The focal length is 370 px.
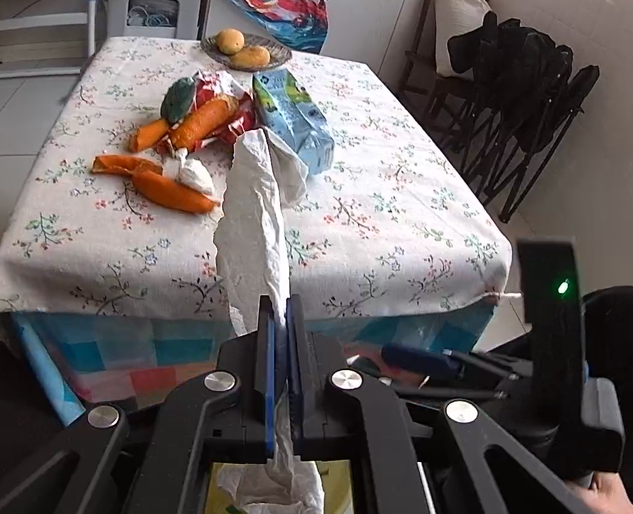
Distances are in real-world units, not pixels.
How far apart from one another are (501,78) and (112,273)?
1248 mm

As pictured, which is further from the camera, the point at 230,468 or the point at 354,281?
the point at 354,281

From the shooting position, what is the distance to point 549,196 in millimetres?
1212

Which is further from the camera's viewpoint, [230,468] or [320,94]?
[320,94]

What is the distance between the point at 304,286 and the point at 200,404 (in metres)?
0.227

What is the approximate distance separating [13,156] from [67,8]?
75.0 centimetres

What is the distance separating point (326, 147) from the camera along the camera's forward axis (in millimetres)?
339

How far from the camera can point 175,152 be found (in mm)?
332

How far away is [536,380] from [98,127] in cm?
42.9

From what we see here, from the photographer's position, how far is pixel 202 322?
0.311 metres

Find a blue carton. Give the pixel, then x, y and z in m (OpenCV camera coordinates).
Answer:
(293,117), at (-0.022, -0.143, 0.363)

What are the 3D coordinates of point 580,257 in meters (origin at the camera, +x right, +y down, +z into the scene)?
(0.960, 0.036, 1.105)

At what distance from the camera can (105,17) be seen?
1064mm

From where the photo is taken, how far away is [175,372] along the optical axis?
40.1cm

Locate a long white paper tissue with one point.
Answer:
(257, 195)

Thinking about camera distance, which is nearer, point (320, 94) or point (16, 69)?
point (320, 94)

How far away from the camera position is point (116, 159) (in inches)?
11.54

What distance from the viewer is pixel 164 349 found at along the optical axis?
333 mm

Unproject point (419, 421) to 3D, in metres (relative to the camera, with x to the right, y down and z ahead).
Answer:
(0.023, 0.037, 0.075)

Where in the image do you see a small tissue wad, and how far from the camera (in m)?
(193,174), 0.281 m
